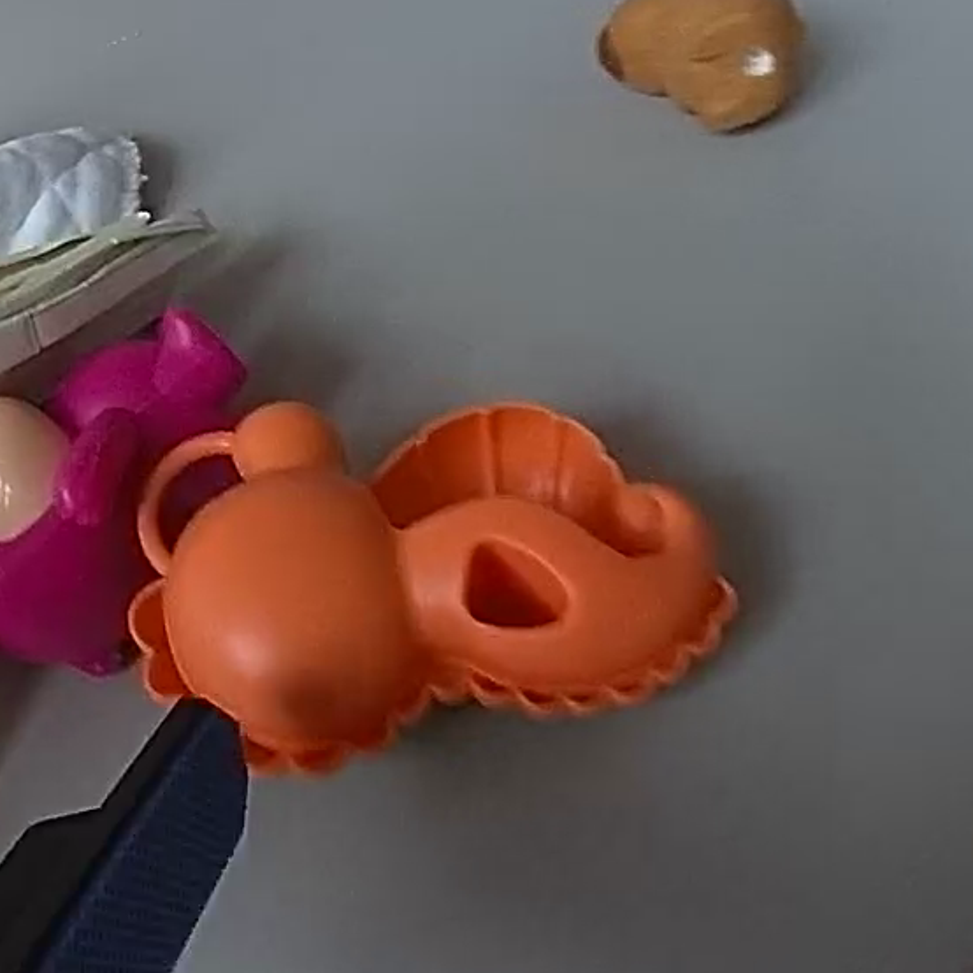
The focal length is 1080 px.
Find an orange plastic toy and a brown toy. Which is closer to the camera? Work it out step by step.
Orange plastic toy: pixel (501, 568), depth ≈ 13.7 cm
Brown toy: pixel (715, 44), depth ≈ 21.7 cm
Depths: 13.7 < 21.7
Answer: orange plastic toy
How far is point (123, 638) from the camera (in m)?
0.15
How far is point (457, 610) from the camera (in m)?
0.13
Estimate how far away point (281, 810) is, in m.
0.14
